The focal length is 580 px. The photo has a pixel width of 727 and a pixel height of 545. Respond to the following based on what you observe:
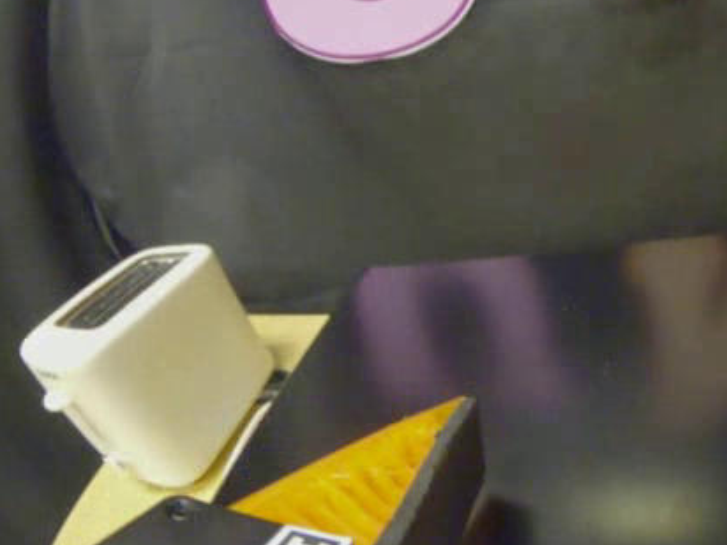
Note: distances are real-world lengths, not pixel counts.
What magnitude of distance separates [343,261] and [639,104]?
0.395 m

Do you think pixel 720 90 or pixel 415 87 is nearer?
pixel 720 90

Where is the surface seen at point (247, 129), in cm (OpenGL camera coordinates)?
(-14.2, 17.4, -64.5)

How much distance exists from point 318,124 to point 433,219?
6.69 inches

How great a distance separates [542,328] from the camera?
0.241m

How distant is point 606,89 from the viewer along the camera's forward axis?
0.471 m

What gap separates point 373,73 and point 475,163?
0.147 meters

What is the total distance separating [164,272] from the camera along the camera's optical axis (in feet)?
1.731

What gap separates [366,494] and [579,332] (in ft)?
0.488

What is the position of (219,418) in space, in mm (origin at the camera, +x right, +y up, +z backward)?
(-132, -139, -470)

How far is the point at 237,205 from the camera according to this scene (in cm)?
71.2

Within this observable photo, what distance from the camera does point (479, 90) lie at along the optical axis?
518 millimetres

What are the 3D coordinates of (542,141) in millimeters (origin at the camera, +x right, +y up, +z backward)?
(170, 145, -525)

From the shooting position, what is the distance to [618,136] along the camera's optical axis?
1.622 feet

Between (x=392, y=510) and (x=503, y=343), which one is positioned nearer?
(x=392, y=510)

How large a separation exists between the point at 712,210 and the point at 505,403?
17.26 inches

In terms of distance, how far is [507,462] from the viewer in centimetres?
17.9

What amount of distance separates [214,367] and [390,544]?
0.407 metres

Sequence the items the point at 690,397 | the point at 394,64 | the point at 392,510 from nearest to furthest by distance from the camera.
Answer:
the point at 392,510, the point at 690,397, the point at 394,64

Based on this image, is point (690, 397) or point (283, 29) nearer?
point (690, 397)

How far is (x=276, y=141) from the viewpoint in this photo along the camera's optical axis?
0.639 metres

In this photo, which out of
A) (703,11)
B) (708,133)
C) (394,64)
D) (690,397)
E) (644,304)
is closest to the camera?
(690,397)

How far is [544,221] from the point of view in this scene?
22.68 inches
